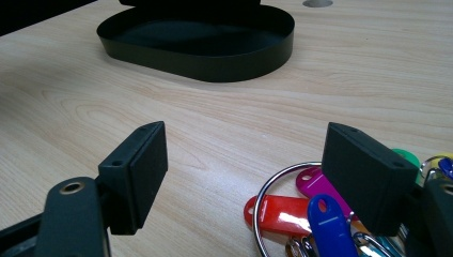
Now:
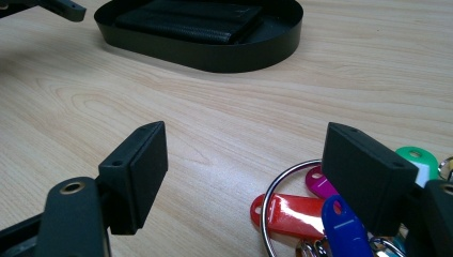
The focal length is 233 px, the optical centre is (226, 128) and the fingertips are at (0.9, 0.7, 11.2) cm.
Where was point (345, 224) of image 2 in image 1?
[329, 221]
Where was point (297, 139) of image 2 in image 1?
[289, 144]
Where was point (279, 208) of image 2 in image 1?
[270, 208]
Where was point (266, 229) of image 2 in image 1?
[258, 228]
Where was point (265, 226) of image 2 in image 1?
[257, 225]
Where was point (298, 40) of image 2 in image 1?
[291, 49]
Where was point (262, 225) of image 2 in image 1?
[254, 224]
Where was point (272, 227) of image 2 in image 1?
[263, 225]
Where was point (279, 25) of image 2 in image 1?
[272, 35]
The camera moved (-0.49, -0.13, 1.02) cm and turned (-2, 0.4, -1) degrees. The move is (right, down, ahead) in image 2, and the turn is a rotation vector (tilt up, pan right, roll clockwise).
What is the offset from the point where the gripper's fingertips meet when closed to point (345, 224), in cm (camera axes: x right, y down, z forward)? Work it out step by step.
Same point in image 1: (329, 221)
Lens distortion: small
Without the rotation = (329, 221) rotated by (2, -0.4, 1) degrees = (324, 213)
Shift in x = 324 - 345 = -21 px
Pixels from centre = 324 - 226 = 98 px
Depth = (focal length · move right - pixels from centre · move ahead) / shift = (233 · (-0.49) - 98 · 1.02) / (-21) = (-114.17 - 99.96) / (-21) = -214.13 / (-21) = 10.2 cm
Right of the camera = (x - centre x) · depth / focal length = (345 - 226) · 10.2 / 233 = 5.2 cm
Down from the camera = (y - centre y) · depth / focal length = (224 - 128) · 10.2 / 233 = 4.2 cm
Offset = (right, down, depth) - fingertips = (5.2, 4.2, 10.2) - (0.9, 0.7, 11.2) = (4.3, 3.5, -1.0) cm
Between the fingers? no
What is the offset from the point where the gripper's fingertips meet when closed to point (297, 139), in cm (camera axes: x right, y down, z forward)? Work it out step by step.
Same point in image 1: (289, 144)
Lens distortion: small
Without the rotation = (289, 144) rotated by (2, -0.4, 1) degrees = (287, 137)
Shift in x = 287 - 297 = -10 px
Pixels from centre = 287 - 226 = 61 px
Depth = (focal length · move right - pixels from centre · move ahead) / shift = (233 · (-0.49) - 61 · 1.02) / (-10) = (-114.17 - 62.22) / (-10) = -176.39 / (-10) = 17.6 cm
Right of the camera = (x - centre x) · depth / focal length = (297 - 226) · 17.6 / 233 = 5.4 cm
Down from the camera = (y - centre y) · depth / focal length = (139 - 128) · 17.6 / 233 = 0.8 cm
Offset = (right, down, depth) - fingertips = (5.4, 0.8, 17.6) - (0.9, 0.7, 11.2) = (4.5, 0.1, 6.4) cm
Between the fingers? no
